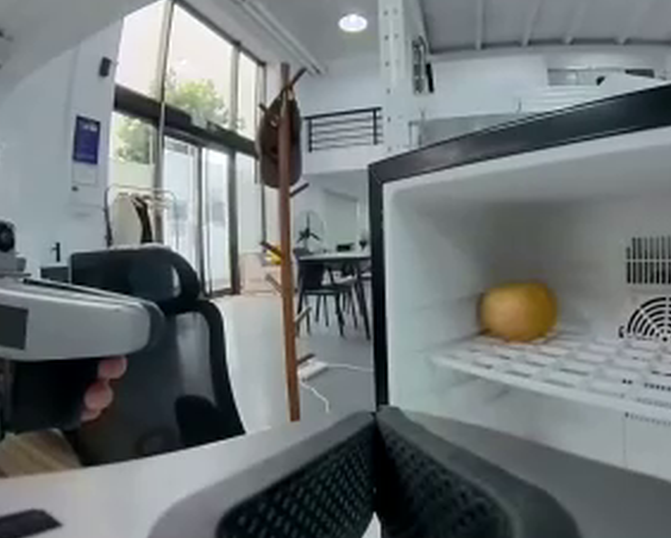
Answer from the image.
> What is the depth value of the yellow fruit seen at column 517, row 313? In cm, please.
Its depth is about 30.8 cm.
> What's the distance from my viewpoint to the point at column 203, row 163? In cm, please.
491.1 cm or so.
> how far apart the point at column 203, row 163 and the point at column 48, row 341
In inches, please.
Straight line: 209.1 in.
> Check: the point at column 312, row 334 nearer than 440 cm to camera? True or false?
true
